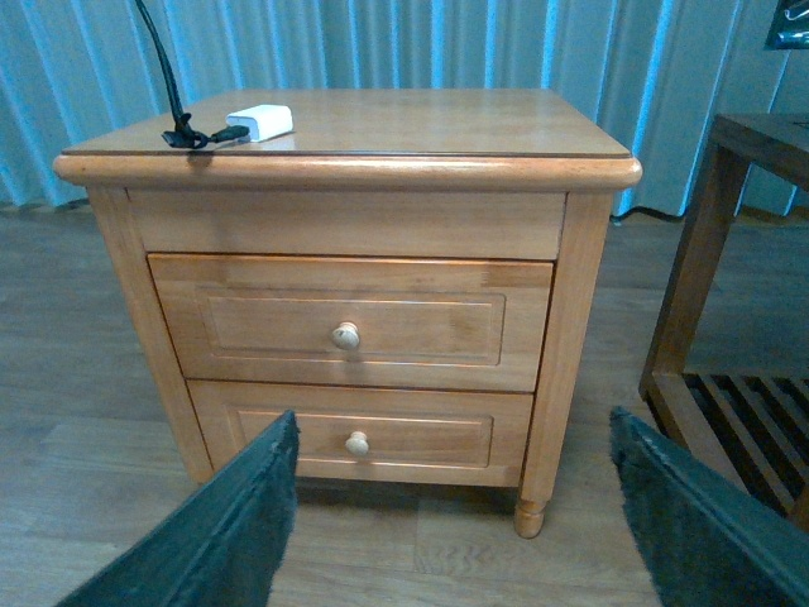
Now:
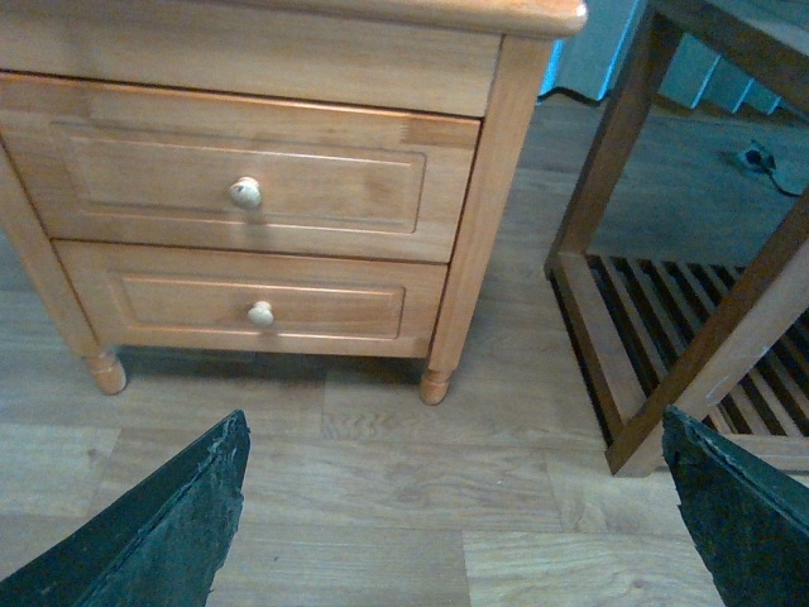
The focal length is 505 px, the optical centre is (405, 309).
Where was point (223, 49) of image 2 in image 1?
[330, 224]
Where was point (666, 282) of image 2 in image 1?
[781, 401]
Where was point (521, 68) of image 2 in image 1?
[586, 218]
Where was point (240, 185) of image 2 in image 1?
[341, 329]
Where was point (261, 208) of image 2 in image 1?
[358, 347]
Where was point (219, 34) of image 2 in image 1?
[328, 213]
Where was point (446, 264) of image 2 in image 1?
[532, 394]
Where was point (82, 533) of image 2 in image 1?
on the gripper
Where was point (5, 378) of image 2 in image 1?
[133, 502]
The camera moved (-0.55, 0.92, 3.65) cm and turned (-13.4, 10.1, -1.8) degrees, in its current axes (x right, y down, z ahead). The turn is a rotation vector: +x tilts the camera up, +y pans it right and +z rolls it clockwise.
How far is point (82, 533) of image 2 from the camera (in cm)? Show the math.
Match in image 1: it moves with the camera, so can't triangulate
Depth ≈ 6.7 cm
